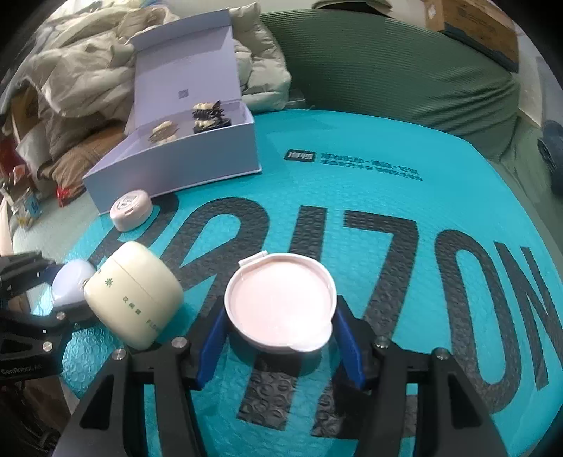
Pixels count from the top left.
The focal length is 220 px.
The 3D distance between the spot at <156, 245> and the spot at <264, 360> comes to 135 mm.
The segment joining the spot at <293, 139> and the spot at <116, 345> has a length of 340 mm.
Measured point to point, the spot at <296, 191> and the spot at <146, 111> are 367 mm apart.
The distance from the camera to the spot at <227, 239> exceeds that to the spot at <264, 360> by 66 mm.
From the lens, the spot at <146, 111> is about 313 mm away.
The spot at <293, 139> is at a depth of 312 mm.
